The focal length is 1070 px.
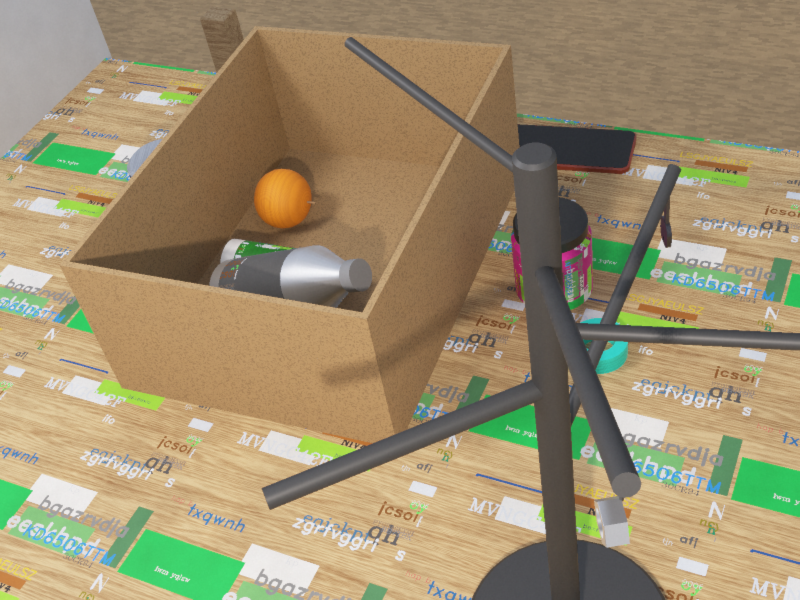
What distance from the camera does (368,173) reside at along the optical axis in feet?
4.117

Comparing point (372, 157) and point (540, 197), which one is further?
point (372, 157)

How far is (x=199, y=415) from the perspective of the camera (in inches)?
40.52

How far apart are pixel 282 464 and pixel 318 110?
465 mm

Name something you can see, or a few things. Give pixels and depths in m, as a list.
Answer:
- bottle (295, 275): 0.976 m
- key (666, 227): 0.719 m

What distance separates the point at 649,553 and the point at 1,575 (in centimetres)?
55.4

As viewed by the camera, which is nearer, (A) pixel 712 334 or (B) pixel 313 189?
(A) pixel 712 334

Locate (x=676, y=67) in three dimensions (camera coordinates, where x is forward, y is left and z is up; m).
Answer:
(2.940, -0.762, 0.641)

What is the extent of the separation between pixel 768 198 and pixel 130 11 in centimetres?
295.8

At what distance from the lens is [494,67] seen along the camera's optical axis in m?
1.073

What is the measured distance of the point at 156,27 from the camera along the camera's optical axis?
3.528 m

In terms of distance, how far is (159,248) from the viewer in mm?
1083

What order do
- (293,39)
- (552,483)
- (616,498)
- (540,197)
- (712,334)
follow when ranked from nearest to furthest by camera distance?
(616,498), (540,197), (712,334), (552,483), (293,39)

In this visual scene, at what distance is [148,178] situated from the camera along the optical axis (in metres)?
1.046

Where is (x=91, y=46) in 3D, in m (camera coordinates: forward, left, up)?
(1.511, 0.437, 0.359)

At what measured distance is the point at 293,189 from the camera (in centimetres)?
116.3

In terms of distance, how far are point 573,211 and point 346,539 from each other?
37.4 cm

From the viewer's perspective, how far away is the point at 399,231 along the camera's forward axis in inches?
46.18
